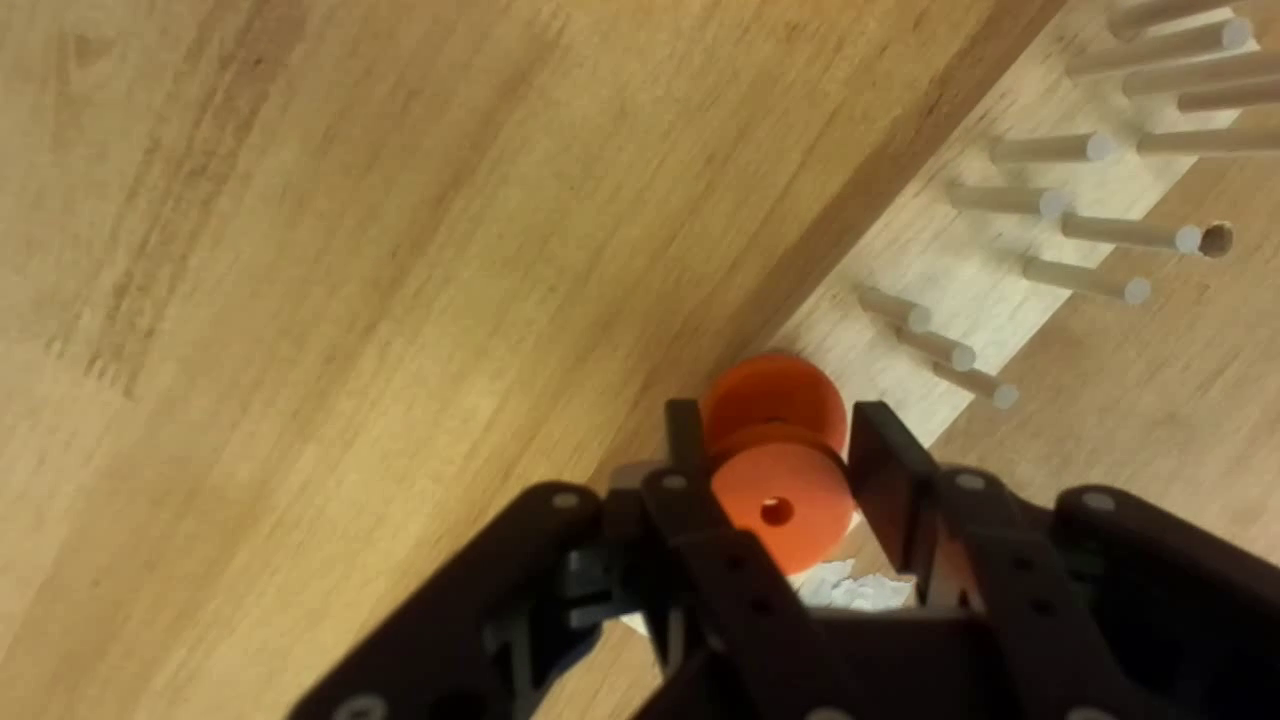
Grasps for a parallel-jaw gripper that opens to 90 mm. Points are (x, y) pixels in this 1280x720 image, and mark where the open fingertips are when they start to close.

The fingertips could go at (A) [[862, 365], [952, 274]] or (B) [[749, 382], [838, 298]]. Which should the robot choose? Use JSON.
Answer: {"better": "A", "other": "misses"}

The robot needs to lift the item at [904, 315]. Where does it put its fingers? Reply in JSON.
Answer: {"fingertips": [[863, 362], [952, 278]]}

